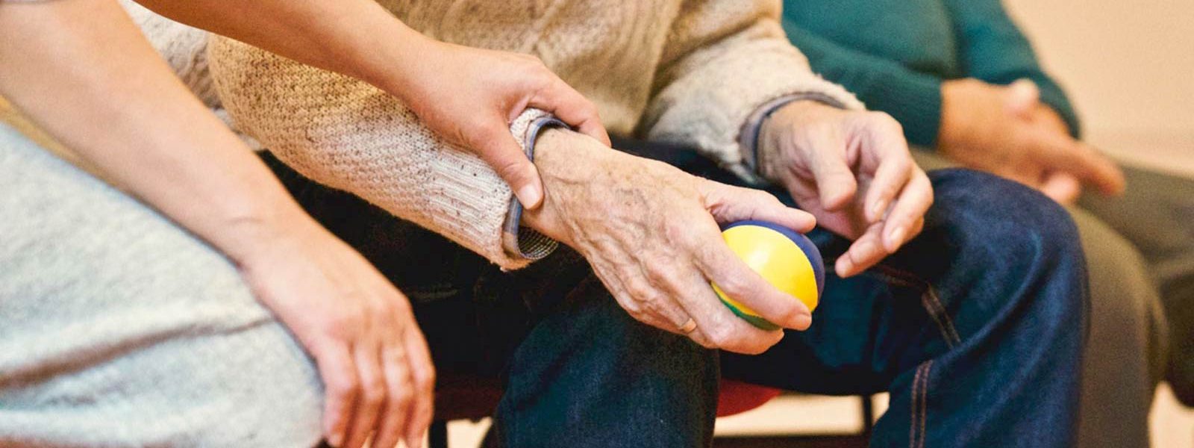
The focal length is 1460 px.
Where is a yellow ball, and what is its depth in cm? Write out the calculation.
Location: (775, 264)
Endpoints: (726, 227), (818, 299)
Span in pixels = √((818 − 726)² + (299 − 227)²) = 117 px
True span ≈ 6.4 cm
Distance = focal length × true span / span in pixels = 1460 × 6.4 / 117 = 79.9 cm
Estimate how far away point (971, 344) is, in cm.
91.7
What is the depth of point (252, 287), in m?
0.738
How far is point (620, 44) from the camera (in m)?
1.022
